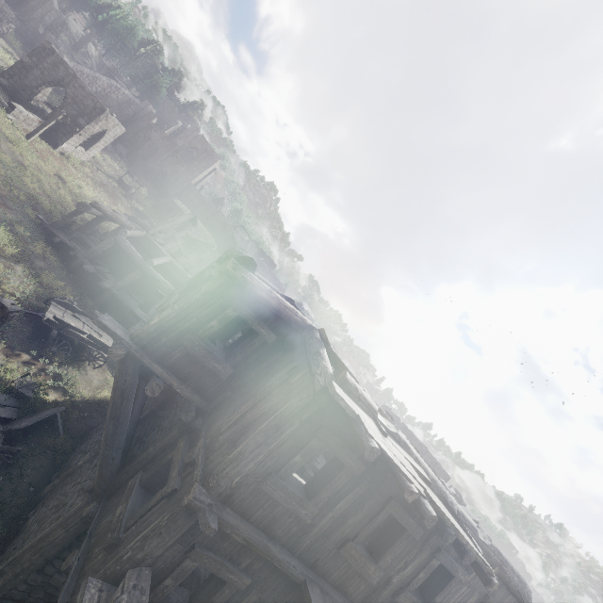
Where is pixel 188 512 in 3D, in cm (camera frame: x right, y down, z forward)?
(-175, 328, 470)

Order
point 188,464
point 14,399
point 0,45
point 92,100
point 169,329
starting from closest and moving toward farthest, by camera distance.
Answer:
point 188,464 → point 169,329 → point 14,399 → point 92,100 → point 0,45

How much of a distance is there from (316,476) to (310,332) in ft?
9.63

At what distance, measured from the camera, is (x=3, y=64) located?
27516 mm

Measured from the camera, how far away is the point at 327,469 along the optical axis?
18.6 ft

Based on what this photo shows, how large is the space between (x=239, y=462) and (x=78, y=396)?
409 inches

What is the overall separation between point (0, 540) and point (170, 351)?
21.9 ft

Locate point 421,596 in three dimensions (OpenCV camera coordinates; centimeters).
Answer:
(276, 679, 693)

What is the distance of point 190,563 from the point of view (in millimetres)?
4852

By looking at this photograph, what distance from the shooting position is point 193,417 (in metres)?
6.47

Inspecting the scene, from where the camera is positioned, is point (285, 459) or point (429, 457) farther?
point (429, 457)

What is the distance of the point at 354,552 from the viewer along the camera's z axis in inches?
230

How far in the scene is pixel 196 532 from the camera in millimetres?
4820

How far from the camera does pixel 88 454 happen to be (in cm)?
869

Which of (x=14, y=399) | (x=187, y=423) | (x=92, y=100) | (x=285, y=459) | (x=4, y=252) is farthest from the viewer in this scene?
(x=92, y=100)

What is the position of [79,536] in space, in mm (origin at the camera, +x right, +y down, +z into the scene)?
(-4778, 5062, 6492)

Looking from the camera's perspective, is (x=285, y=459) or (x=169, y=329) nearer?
(x=285, y=459)

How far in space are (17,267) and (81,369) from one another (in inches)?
210

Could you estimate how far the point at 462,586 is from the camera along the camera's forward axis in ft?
23.1

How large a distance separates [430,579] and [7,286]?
17213mm

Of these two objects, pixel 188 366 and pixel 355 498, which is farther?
pixel 188 366

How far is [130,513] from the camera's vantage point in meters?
5.58

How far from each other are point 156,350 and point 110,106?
49.6 m
